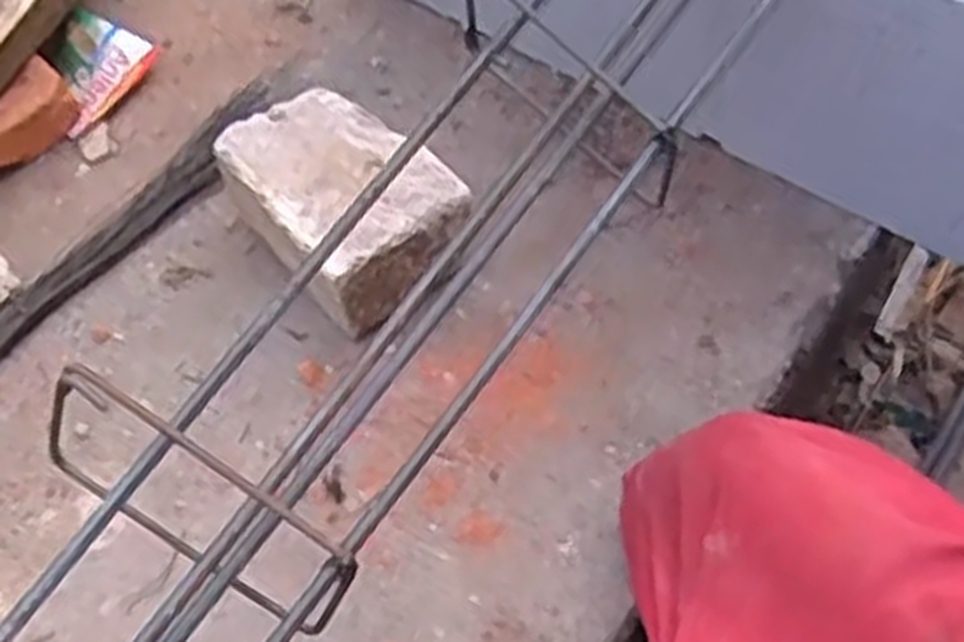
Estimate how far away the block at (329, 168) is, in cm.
73.7
